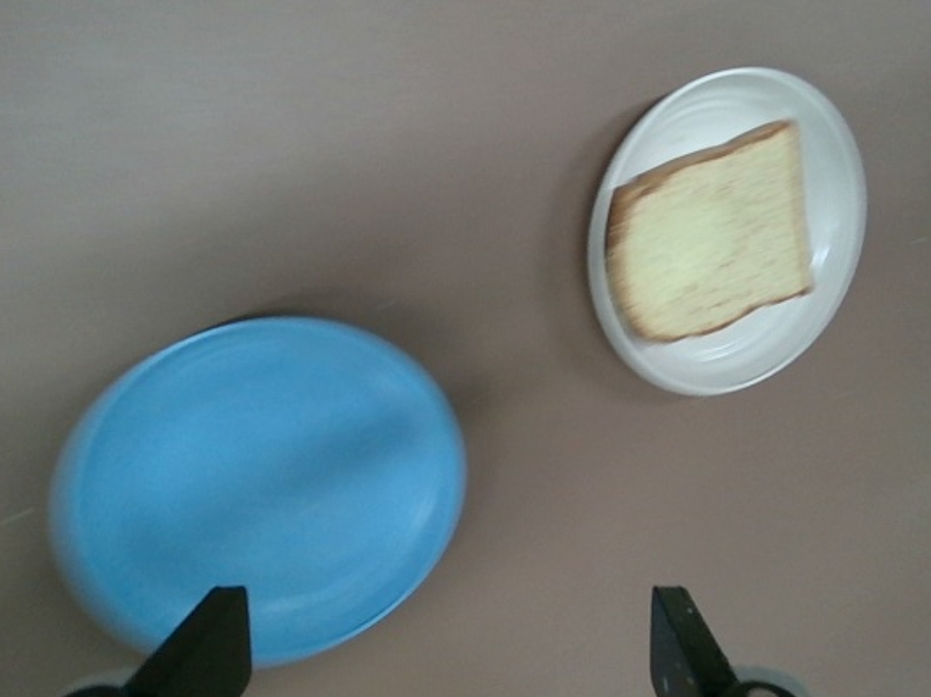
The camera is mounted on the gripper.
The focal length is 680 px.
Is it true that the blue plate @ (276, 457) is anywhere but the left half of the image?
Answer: No.
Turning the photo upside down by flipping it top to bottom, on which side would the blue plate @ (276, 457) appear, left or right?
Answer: Left.
